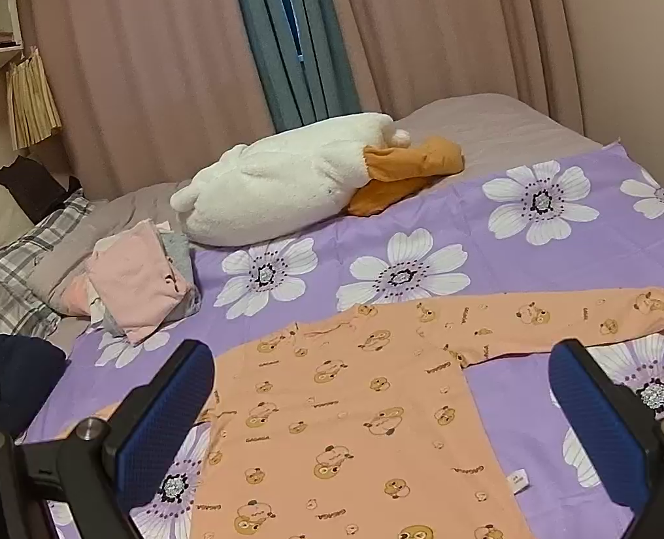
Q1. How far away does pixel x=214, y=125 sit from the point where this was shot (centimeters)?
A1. 147.6 cm

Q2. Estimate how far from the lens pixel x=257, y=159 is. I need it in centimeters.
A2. 78.3 cm

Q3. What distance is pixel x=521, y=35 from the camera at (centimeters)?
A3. 120.6 cm

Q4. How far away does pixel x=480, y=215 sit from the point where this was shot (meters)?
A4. 0.718 m

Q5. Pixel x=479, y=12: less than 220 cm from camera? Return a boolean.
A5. True

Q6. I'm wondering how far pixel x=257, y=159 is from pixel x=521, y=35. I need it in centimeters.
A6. 116.0 cm

